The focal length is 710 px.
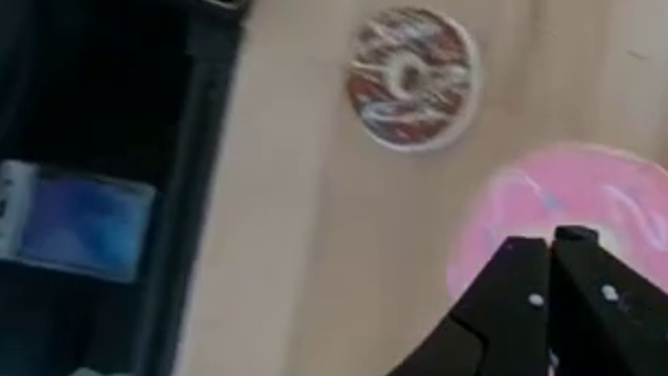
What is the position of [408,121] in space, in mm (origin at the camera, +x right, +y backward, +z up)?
(25, -237, 22)

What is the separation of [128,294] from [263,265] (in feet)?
1.12

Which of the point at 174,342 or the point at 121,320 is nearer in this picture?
the point at 174,342

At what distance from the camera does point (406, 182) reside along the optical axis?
0.834ft

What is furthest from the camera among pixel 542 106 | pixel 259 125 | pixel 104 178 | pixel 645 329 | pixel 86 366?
pixel 86 366

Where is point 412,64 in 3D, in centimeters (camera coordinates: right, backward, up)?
(2.7, -23.6, 4.1)

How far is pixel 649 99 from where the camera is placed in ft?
0.71

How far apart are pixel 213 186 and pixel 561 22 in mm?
146

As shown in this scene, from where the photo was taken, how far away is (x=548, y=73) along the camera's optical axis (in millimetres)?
231

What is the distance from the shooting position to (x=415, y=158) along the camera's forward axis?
0.25m

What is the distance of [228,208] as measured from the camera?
0.938 feet

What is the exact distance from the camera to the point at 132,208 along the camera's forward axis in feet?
1.85

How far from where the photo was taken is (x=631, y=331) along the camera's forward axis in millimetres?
68

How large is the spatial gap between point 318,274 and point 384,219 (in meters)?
0.03

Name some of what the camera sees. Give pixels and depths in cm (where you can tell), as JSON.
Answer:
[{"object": "pink donut", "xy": [605, 221]}, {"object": "chocolate-sprinkled donut", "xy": [410, 75], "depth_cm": 23.7}]

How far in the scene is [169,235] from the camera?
29.7cm

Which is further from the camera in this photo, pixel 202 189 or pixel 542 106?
pixel 202 189

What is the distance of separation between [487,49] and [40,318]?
486 millimetres
